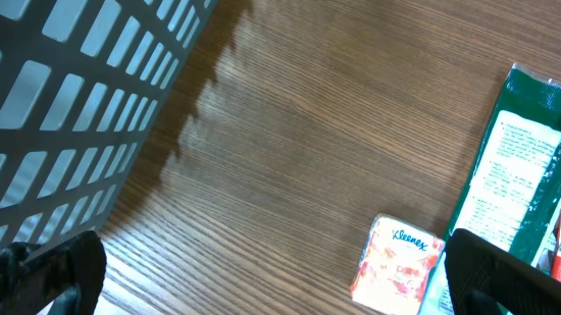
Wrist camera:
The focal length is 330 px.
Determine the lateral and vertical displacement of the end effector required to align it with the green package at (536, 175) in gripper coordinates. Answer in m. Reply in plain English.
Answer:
To line the gripper up with the green package at (536, 175) in its own frame, it should move 0.218 m right and 0.083 m down.
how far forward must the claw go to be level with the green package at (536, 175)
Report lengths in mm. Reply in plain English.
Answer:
Moving straight along its axis, the tool tip reaches the level of the green package at (536, 175) after 162 mm.
